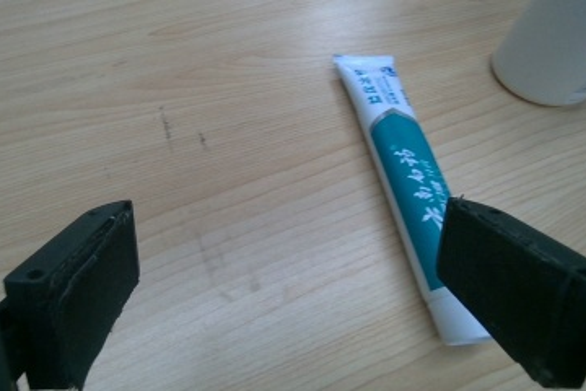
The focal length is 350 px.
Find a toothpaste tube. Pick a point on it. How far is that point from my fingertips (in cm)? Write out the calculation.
Where the fingertips would meet: at (281, 219), depth: about 11.4 cm
Toothpaste tube: at (402, 166), depth: about 19.7 cm
Ahead = object depth - fingertip depth = 19.7 - 11.4 = 8.3 cm
Right of the fingertips: about 7.5 cm
Down from the fingertips: about -2.4 cm
Straight-line distance = sqrt(ahead^2 + right^2 + down^2) = sqrt(8.3^2 + 7.5^2 + (-2.4)^2) = 11.4 cm
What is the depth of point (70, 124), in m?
0.241
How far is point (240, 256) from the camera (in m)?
0.196
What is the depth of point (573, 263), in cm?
6.4
